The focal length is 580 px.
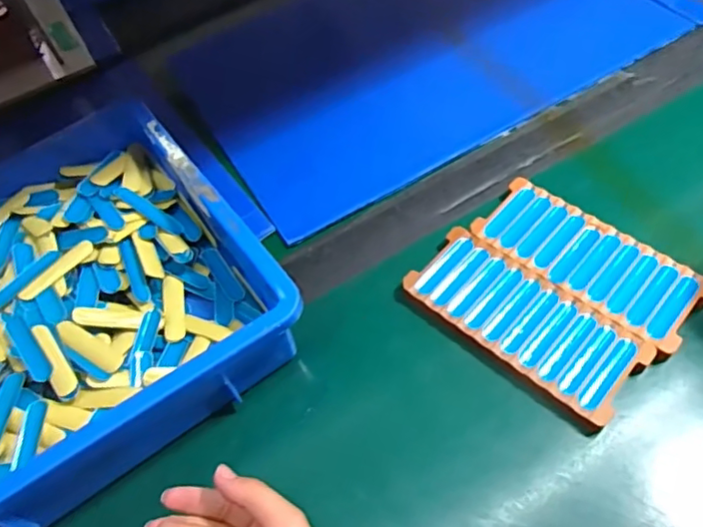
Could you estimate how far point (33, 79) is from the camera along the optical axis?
71.4 cm

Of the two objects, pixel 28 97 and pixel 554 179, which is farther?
pixel 28 97

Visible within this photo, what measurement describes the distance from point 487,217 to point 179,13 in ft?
1.733

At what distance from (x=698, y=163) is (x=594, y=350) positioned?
21.5 cm

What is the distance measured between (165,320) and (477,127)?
0.372 meters

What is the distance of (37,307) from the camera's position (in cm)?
44.2

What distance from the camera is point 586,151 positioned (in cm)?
51.8

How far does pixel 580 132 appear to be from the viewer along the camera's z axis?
53.0cm

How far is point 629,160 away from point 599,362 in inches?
8.27

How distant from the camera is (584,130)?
53.1 cm

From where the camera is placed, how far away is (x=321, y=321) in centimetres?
45.9

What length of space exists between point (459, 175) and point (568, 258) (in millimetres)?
131

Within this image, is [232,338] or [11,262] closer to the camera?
[232,338]

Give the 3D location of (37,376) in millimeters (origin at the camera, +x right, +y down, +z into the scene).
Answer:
(-215, 78, 408)

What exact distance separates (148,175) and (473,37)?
1.367ft

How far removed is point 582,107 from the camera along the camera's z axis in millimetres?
549

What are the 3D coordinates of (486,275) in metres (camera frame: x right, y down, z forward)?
(0.106, 0.010, 0.448)

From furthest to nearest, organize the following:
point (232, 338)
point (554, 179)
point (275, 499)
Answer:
point (554, 179)
point (232, 338)
point (275, 499)

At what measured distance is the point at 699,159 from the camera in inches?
19.20

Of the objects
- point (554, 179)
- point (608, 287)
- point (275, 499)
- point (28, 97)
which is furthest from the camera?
point (28, 97)

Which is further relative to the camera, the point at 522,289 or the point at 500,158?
the point at 500,158

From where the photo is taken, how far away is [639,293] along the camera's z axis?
418mm

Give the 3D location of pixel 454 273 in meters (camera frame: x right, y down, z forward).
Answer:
(0.082, 0.008, 0.453)
